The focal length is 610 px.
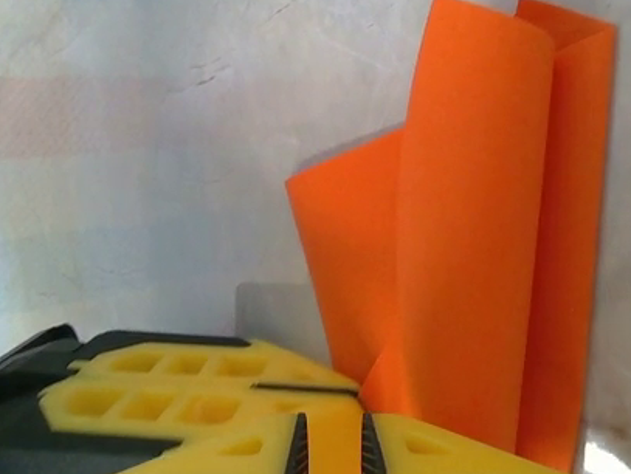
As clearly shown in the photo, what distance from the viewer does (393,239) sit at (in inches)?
4.61

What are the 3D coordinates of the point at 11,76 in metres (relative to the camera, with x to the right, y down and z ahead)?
(-0.150, -0.079, 0.298)

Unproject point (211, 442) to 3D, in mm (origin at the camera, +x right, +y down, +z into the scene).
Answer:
(-14, 27, 80)

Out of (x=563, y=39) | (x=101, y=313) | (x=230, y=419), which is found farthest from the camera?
(x=101, y=313)

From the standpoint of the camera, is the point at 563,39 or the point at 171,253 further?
the point at 171,253

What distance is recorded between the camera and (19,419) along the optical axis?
0.115 m

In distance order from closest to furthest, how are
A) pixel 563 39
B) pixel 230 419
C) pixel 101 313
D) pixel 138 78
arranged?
pixel 563 39
pixel 230 419
pixel 138 78
pixel 101 313

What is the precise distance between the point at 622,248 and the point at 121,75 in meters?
0.169

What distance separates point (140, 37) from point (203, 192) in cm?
5.7

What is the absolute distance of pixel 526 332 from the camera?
0.095 m

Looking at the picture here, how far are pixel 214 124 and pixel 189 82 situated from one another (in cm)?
1.7

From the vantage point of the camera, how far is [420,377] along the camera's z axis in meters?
0.100

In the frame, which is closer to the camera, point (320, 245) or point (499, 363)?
point (499, 363)

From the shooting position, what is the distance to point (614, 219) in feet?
0.282

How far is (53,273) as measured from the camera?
11.49 inches

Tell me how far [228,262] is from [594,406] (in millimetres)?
102

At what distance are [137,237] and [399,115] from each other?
0.418ft

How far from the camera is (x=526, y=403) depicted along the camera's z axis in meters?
0.101

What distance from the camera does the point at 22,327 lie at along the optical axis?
0.351 metres

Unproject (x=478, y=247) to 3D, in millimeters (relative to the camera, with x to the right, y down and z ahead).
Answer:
(25, 1, 92)

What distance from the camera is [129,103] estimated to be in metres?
0.201

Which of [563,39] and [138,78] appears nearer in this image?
[563,39]
